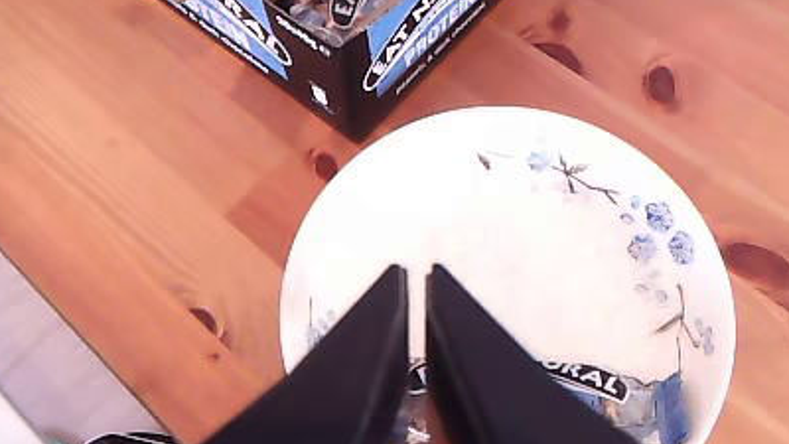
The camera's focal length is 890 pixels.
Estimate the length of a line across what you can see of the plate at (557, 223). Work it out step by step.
Physical span ≈ 19.1 cm
Edges: (310, 212), (734, 322)
Apparent span = √((734 − 310)² + (322 − 212)²) = 438 px
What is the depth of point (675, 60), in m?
0.494
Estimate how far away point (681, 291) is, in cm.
40.2
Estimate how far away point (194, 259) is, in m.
0.448
